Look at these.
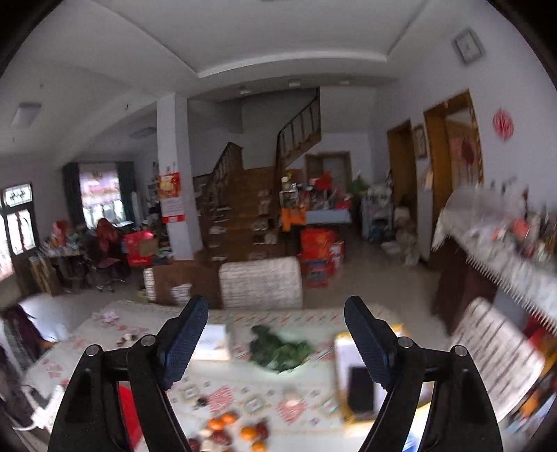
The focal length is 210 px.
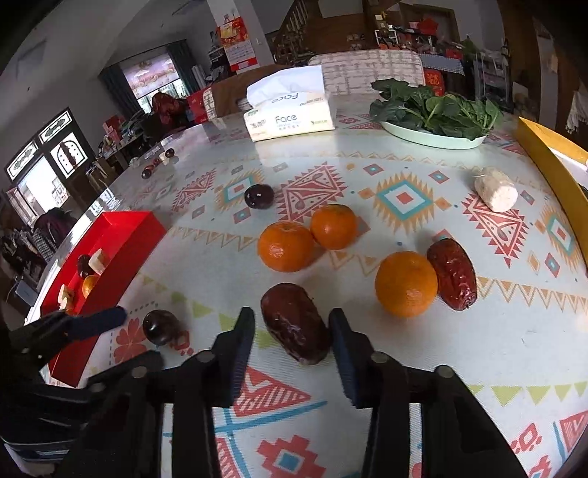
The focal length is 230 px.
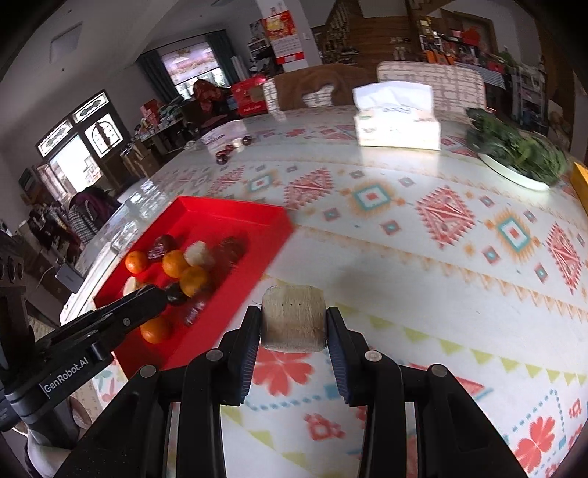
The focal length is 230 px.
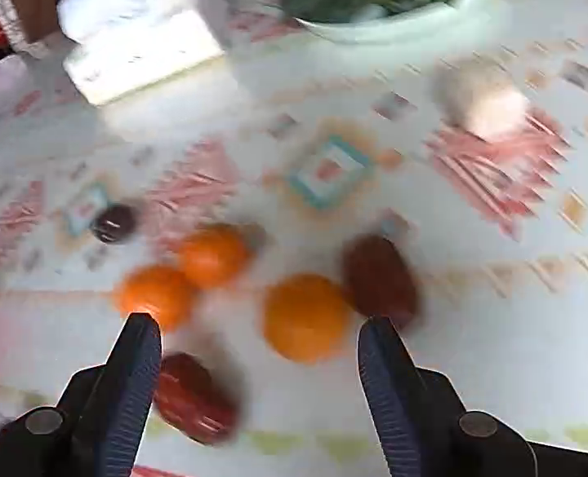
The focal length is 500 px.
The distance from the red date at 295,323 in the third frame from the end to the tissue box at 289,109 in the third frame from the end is 1.0 feet.
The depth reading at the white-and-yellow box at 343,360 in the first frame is 1.7 feet.
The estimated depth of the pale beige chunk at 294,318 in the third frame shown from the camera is 0.3 feet.
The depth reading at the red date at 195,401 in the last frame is 0.6 feet.
